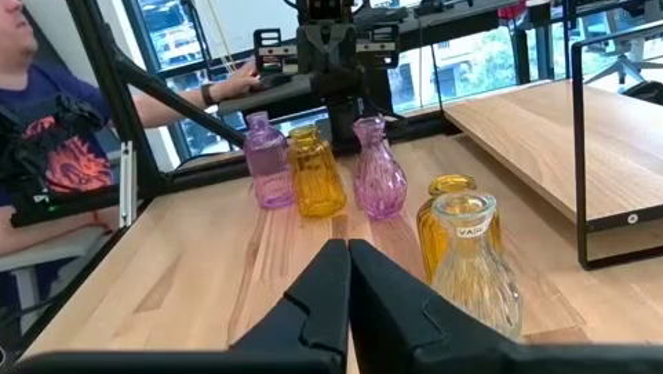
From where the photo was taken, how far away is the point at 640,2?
7.954ft

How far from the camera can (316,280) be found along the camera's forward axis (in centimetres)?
8.0

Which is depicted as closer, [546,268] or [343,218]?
[546,268]

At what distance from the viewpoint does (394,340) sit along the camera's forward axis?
67 millimetres

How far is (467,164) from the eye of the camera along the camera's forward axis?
1.957ft

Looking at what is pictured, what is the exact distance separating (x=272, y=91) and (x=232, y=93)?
0.349 ft

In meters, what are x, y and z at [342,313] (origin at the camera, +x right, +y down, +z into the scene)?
(0.002, 0.019, 0.068)

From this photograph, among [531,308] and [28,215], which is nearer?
[531,308]

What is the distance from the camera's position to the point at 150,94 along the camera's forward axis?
0.71 metres

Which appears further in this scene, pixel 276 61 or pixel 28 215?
pixel 28 215

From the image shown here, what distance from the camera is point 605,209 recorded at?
1.172ft

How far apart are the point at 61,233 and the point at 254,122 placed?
478 millimetres

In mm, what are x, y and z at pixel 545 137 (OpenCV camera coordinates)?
(238, -56, 510)

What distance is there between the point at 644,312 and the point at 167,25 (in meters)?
3.78

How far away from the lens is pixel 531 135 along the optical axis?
524mm

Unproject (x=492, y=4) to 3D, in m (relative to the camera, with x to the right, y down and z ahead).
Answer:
(0.413, -0.468, 1.159)

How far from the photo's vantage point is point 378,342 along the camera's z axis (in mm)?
76

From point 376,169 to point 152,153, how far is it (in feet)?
1.45

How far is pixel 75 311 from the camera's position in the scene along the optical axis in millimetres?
478

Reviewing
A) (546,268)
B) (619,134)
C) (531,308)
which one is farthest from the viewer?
(619,134)

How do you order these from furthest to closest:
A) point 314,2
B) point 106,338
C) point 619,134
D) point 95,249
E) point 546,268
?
point 95,249 → point 314,2 → point 619,134 → point 106,338 → point 546,268

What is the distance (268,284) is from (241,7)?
3.32 meters

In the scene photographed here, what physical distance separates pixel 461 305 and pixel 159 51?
12.497 ft
